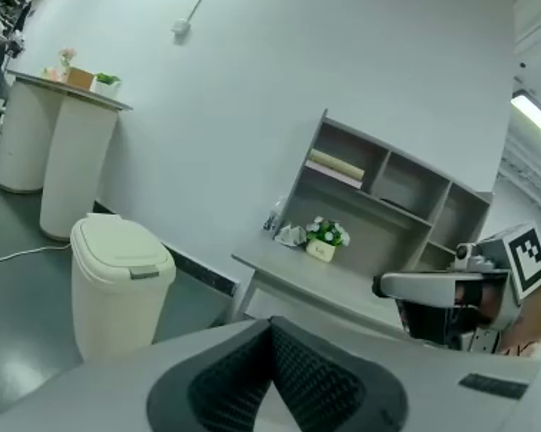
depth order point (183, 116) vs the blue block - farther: not visible
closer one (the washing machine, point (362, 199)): not found
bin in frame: yes
